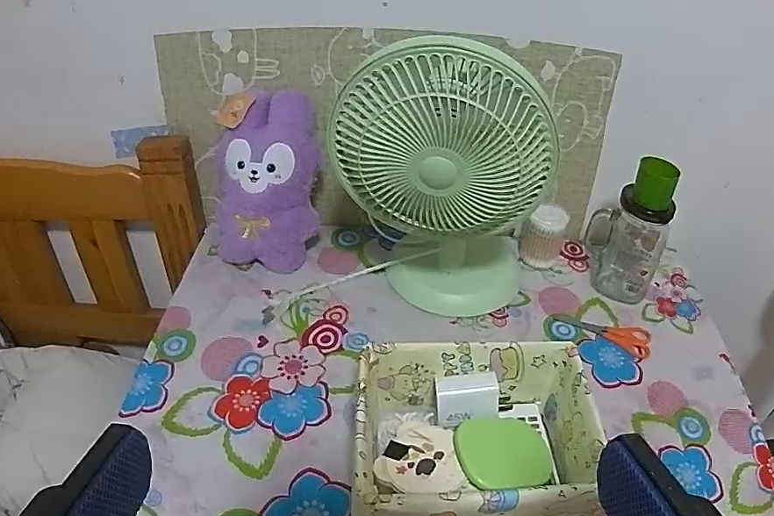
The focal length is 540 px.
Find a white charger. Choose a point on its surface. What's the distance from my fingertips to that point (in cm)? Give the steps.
Where the fingertips would meet: at (369, 415), depth ≈ 13.1 cm
White charger: at (467, 397), depth ≈ 46.5 cm
Forward = object depth − fingertip depth = 46.5 − 13.1 = 33.4 cm
Right of the fingertips ≈ 8.6 cm
Down from the fingertips ≈ 7.3 cm
Straight-line distance = √(forward² + right² + down²) = √(33.4² + 8.6² + 7.3²) = 35.3 cm
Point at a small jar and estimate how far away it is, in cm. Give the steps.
Position in the image: (544, 237)
Edges: (534, 266), (551, 203)
Apparent span = √((551 − 534)² + (266 − 203)²) = 65 px
Physical span ≈ 8.8 cm
Distance from the camera = focal length × physical span ÷ apparent span = 540 × 8.8 ÷ 65 = 73.1 cm
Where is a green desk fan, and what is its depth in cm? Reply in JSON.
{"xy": [443, 171], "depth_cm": 47.2}
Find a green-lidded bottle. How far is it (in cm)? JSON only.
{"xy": [636, 232], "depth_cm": 59.3}
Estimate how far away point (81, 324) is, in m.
0.895
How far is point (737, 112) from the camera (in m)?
0.618
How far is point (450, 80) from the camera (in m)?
0.430
